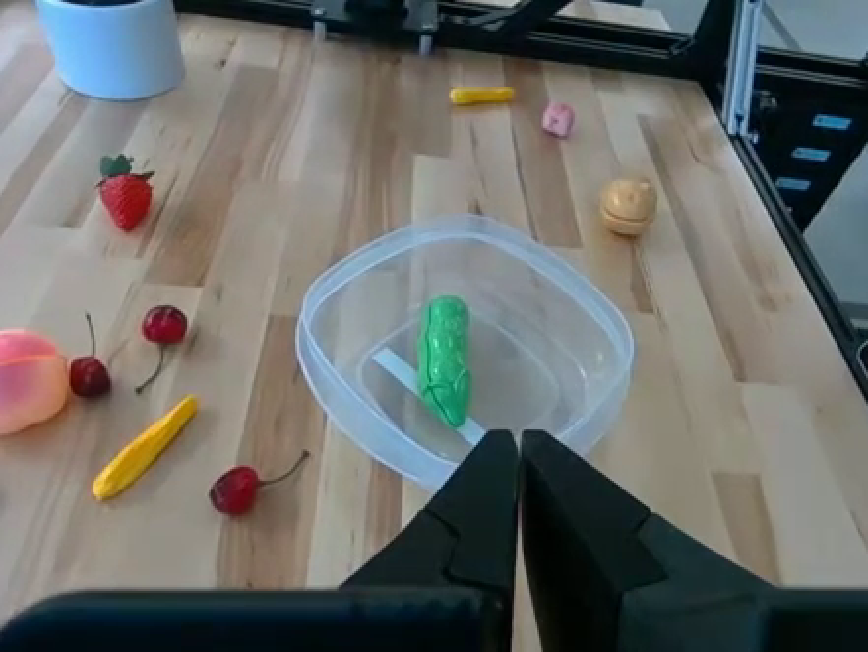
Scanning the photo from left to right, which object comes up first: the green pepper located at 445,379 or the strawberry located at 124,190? The strawberry
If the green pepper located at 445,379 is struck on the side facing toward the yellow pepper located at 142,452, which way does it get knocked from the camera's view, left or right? Right
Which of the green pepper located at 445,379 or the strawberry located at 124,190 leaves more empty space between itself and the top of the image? The green pepper
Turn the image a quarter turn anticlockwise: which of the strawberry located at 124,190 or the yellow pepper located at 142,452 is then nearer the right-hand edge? The yellow pepper
